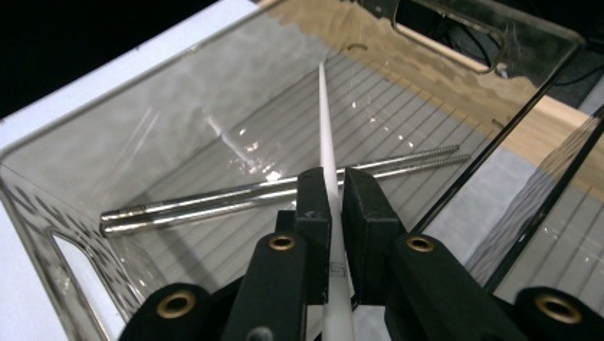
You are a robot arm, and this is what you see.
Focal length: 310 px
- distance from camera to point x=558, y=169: 13.8 cm
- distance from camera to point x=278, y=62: 23.3 cm
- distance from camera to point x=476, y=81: 22.0 cm
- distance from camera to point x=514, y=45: 18.8 cm
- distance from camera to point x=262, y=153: 22.5 cm
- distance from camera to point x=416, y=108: 23.8 cm
